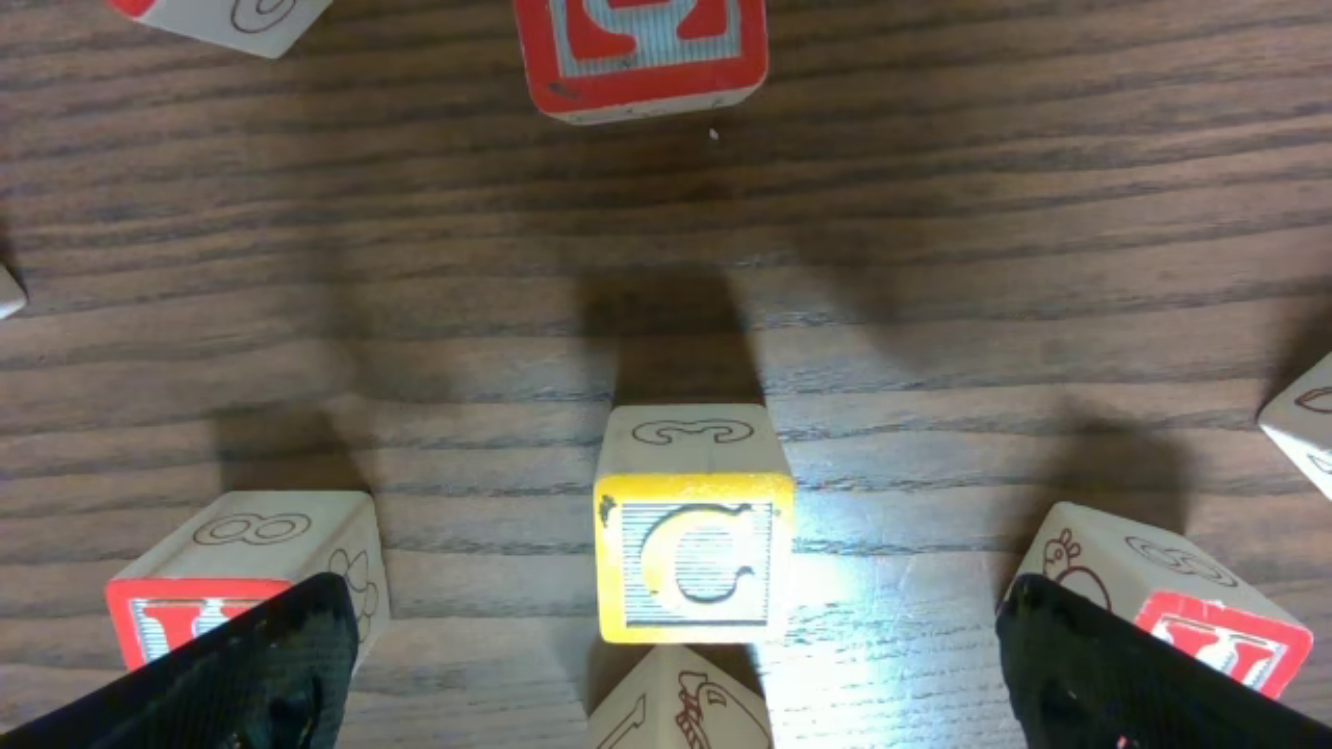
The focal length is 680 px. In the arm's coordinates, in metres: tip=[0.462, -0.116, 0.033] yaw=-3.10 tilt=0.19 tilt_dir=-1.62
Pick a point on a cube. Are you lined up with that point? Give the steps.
Cube: pixel (265, 539)
Spot straight below the gripper: (664, 584)
Gap right in the image ≈ -0.068 m
Gap up in the image ≈ 0.000 m
Image right, in the arm's axes = (cos(yaw), sin(yaw)) = (cos(-3.10), sin(-3.10)) = (-0.999, -0.042)
Image up, in the arm's axes = (-sin(yaw), cos(yaw)) = (0.042, -0.999)
Move = gap right · image right + gap up · image up = -0.068 · (-0.999, -0.042) + 0.000 · (0.042, -0.999) = (0.068, 0.003) m
Target = tip + move = (0.462, -0.116) + (0.068, 0.003) = (0.530, -0.113) m
Distance to move = √(0.068² + 0.003²) = 0.068 m
Lined up (within 0.02 m)? 0.068 ≥ 0.02, so no
